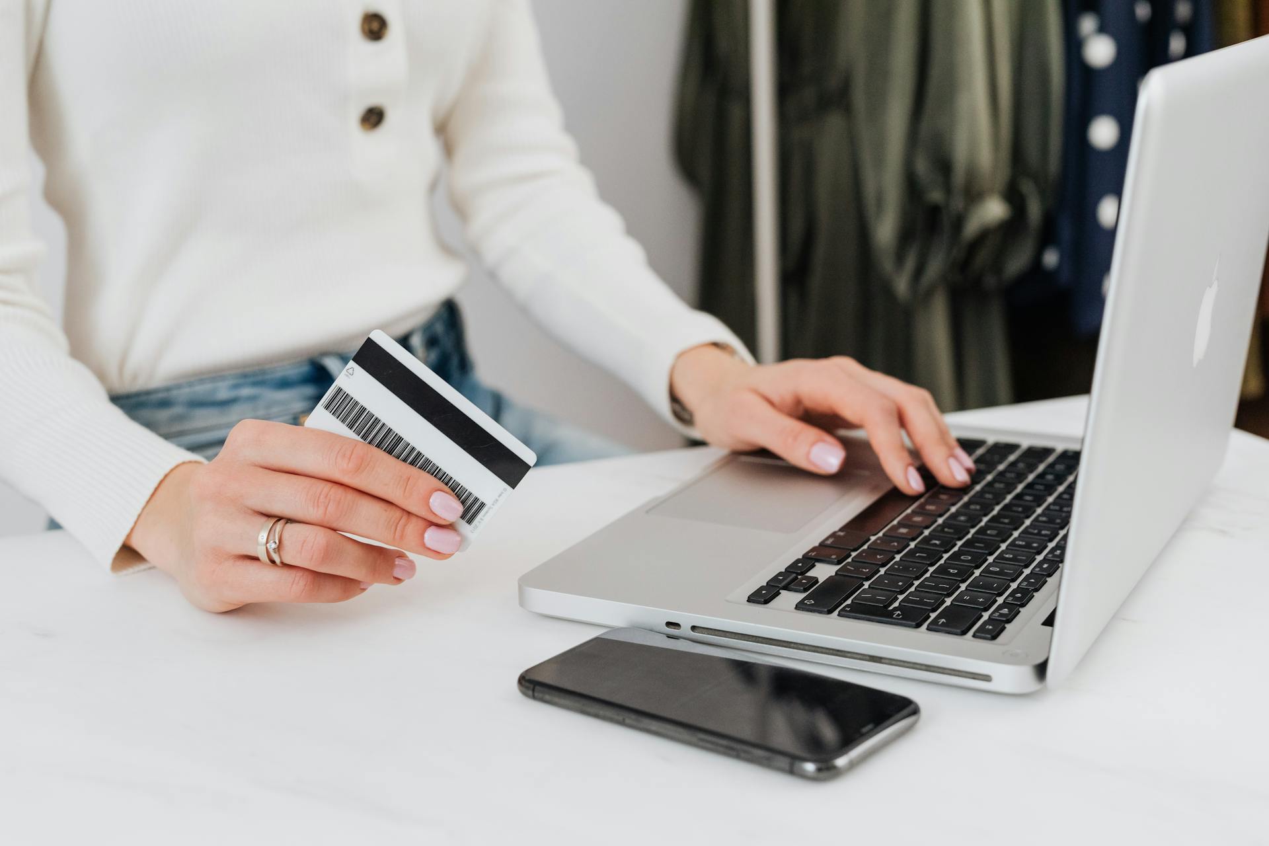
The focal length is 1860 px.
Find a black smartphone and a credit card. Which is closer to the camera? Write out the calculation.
Black smartphone: at (721, 702), depth ≈ 64.8 cm
Credit card: at (424, 426), depth ≈ 71.4 cm
Depths: 64.8 < 71.4
Closer: black smartphone
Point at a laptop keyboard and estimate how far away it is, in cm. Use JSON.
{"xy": [944, 547], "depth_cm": 76.4}
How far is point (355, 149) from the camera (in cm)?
104.6
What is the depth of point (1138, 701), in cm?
66.1
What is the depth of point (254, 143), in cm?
100.9
